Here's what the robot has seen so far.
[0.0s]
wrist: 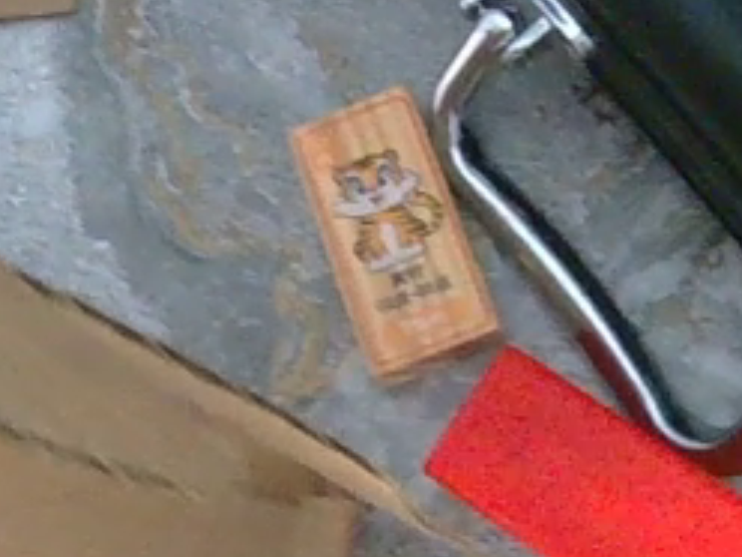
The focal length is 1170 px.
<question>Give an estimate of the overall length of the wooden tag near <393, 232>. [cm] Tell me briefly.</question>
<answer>Looks like 6.0cm.</answer>
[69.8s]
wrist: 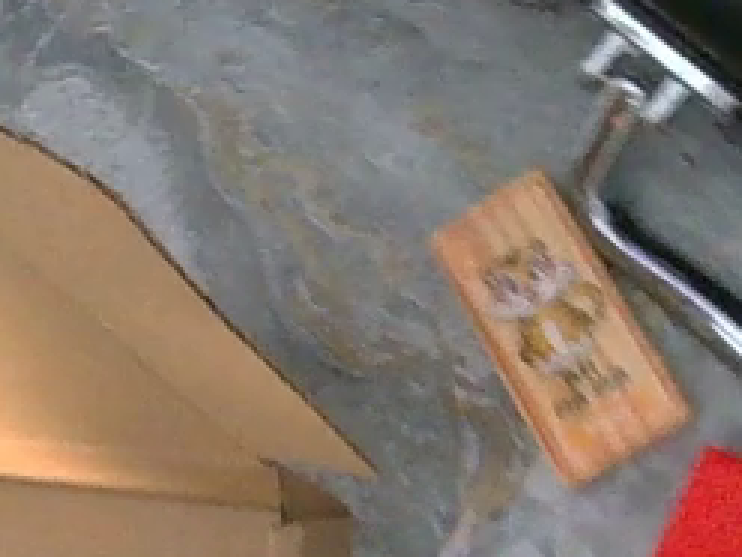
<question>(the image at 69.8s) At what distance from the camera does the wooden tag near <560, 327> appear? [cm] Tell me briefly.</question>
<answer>Maybe 23.4cm.</answer>
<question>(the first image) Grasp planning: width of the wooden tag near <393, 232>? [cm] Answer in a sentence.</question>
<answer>It's about 2.9cm across.</answer>
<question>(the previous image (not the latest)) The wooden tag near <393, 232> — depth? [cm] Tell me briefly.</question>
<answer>Looks like 24.9cm.</answer>
